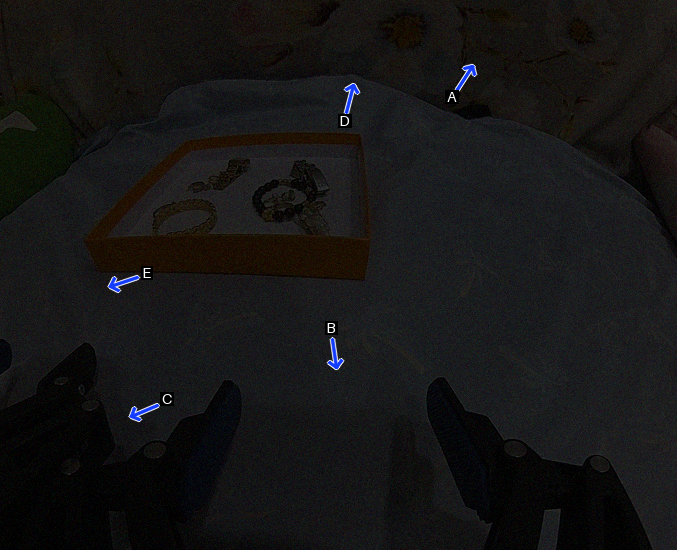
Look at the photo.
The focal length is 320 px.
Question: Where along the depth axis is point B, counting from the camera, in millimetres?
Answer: About 151 mm.

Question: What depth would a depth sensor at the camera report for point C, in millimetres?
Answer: About 120 mm.

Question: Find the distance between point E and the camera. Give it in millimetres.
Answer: About 186 mm.

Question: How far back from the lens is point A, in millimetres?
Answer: About 408 mm.

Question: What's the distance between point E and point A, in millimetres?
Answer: About 564 mm.

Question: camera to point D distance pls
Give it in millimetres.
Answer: About 411 mm.

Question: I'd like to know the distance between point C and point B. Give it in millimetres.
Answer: About 107 mm.

